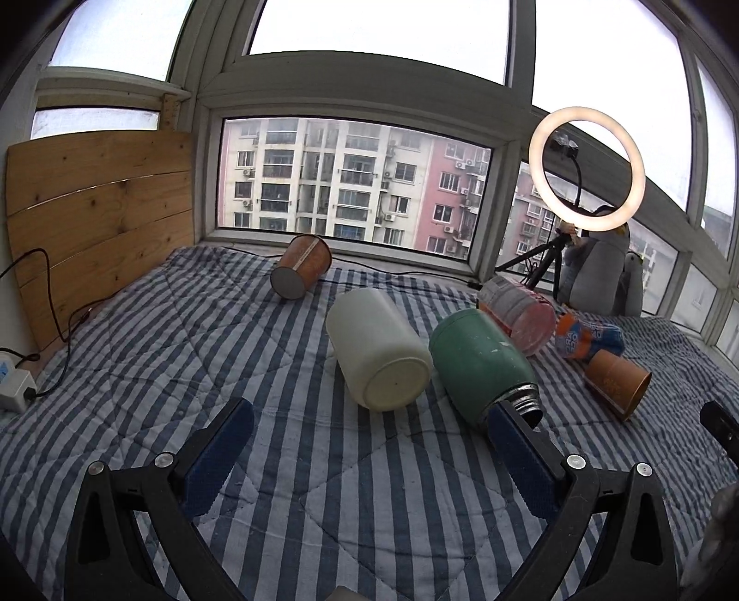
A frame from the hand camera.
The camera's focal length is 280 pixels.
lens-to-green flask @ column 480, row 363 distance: 21.4 centimetres
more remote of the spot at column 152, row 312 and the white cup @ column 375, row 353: The spot at column 152, row 312
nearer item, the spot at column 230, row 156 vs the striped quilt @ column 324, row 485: The striped quilt @ column 324, row 485
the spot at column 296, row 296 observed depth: 37.2 centimetres
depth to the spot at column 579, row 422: 23.1 centimetres
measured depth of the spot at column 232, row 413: 9.1 centimetres
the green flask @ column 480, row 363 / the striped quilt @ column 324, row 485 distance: 14.8 centimetres
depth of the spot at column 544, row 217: 57.9 centimetres
